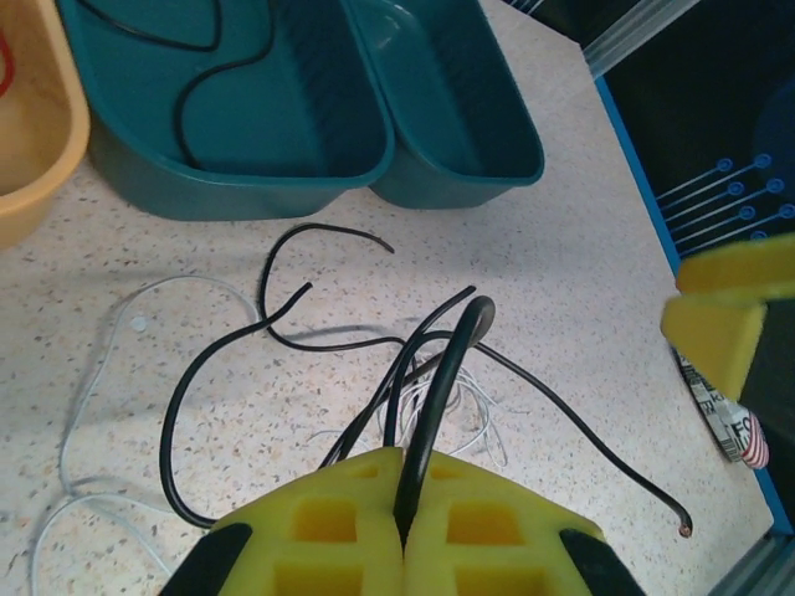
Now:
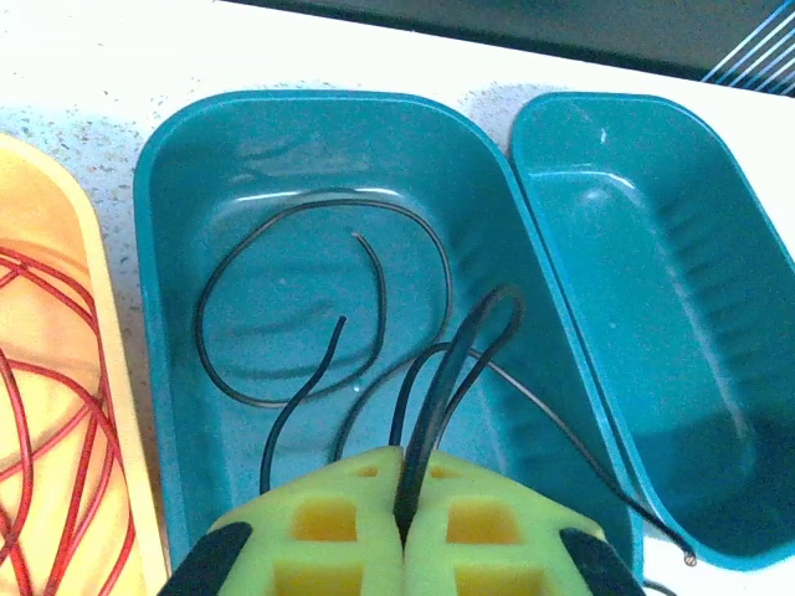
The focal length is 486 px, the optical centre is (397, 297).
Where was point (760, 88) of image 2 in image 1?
[512, 5]
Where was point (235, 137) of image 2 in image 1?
out of view
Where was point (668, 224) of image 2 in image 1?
[438, 48]
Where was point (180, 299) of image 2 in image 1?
out of view
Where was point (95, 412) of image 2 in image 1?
out of view
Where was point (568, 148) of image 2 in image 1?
out of view
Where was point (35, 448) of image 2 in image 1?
out of view
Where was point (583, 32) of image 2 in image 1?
out of view
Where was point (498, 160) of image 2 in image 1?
out of view
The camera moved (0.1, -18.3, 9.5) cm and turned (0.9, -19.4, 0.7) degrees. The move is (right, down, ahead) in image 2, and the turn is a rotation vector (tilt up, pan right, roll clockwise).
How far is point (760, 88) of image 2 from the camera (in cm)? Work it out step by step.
In image 1: (512, 5)
Lens distortion: small
Without the rotation = (512, 5) rotated by (-0.9, 19.4, -0.7) degrees = (702, -31)
Shift in y = -31 − 88 = -119 px
Pixels from centre = -31 − 297 = -328 px
Depth = (focal length × move down − pixels from centre × move ahead) ÷ shift = (486 × (-18.3) − (-328) × 9.5) ÷ (-119) = (-8893.8 − (-3116)) ÷ (-119) = -5777.8 ÷ (-119) = 48.6 cm
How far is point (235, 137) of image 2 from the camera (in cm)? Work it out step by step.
In image 1: out of view, so can't triangulate
Estimated depth ≈ 21.3 cm
